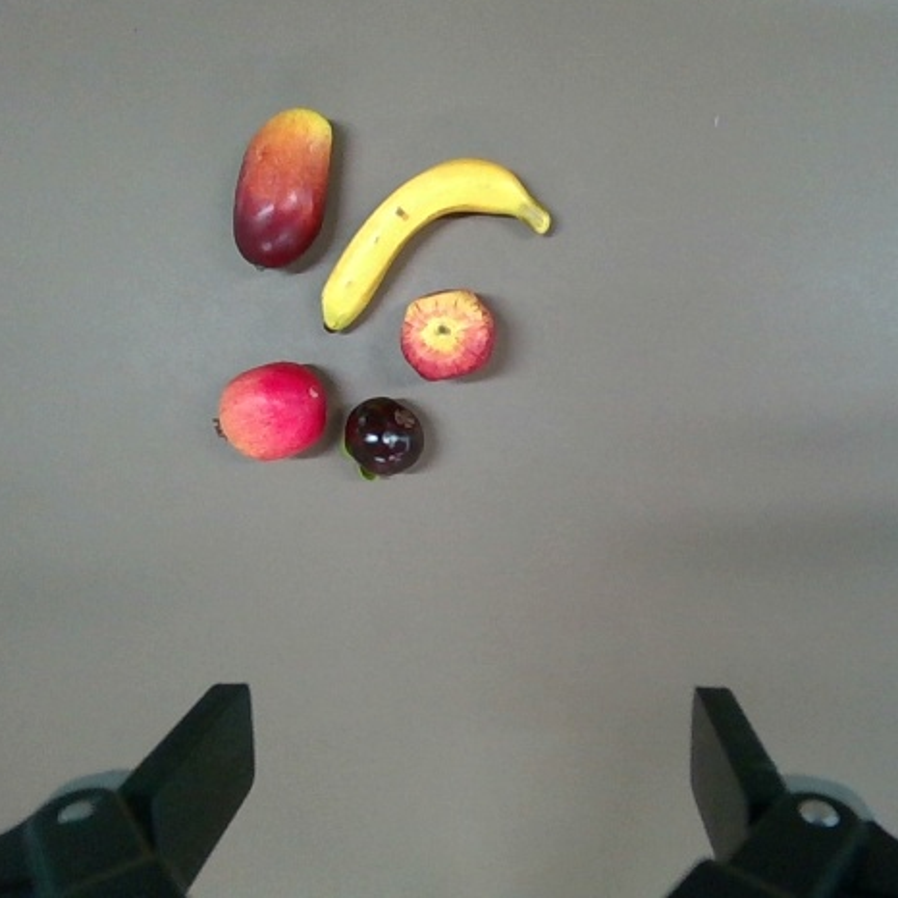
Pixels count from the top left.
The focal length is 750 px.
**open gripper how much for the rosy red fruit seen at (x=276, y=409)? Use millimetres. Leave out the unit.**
79

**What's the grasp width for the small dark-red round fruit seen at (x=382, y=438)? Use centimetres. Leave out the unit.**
5.9

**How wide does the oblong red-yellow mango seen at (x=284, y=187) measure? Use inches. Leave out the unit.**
2.5

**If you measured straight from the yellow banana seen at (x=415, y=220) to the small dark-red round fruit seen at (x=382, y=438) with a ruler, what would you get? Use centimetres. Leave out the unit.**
16.5

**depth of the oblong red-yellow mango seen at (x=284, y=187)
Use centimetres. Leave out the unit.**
54.3

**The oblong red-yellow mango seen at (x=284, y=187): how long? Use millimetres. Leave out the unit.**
113

